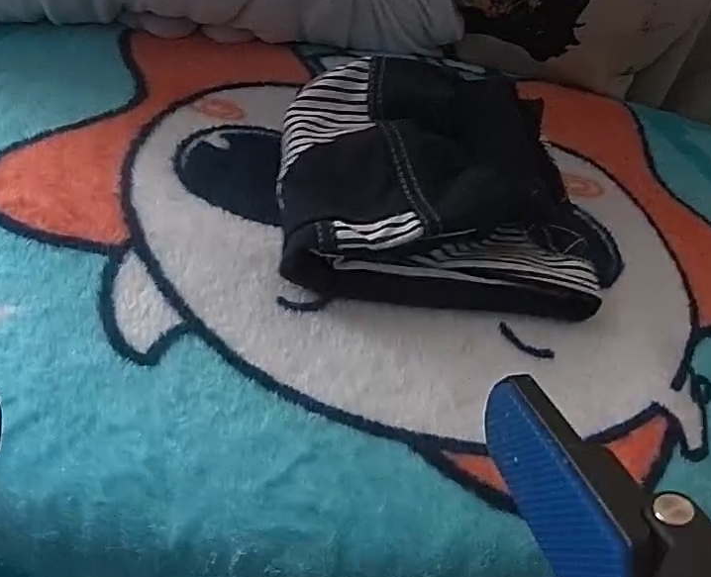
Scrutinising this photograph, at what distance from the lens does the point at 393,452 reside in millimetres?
233

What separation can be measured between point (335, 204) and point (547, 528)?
20.2cm

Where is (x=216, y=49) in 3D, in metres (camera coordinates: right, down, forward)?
(-0.101, -0.178, 0.421)

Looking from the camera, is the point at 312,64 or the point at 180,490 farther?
the point at 312,64

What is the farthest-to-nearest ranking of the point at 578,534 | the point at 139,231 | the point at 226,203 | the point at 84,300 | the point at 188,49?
1. the point at 188,49
2. the point at 226,203
3. the point at 139,231
4. the point at 84,300
5. the point at 578,534

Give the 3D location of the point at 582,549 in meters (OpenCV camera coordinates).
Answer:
(0.035, 0.040, 0.082)

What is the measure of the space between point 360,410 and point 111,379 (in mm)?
100

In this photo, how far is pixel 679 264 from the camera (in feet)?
1.18

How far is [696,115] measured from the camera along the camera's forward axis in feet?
1.83

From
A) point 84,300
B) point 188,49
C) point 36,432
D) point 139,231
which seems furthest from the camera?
point 188,49

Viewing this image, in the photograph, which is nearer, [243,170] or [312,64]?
[243,170]

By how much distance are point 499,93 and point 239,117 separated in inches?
6.37

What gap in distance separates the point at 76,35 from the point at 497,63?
34.4 cm

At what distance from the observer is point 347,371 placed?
0.26 m

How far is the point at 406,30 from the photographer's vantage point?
0.45m

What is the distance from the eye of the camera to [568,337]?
296 millimetres

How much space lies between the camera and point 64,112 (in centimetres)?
32.8

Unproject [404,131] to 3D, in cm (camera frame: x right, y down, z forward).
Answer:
(2.6, -7.9, 30.3)

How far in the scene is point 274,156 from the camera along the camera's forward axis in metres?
0.34

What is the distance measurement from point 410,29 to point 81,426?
1.237 ft

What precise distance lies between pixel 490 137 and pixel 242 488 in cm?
21.1

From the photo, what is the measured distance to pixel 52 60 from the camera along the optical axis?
14.34 inches

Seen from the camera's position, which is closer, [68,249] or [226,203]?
[68,249]
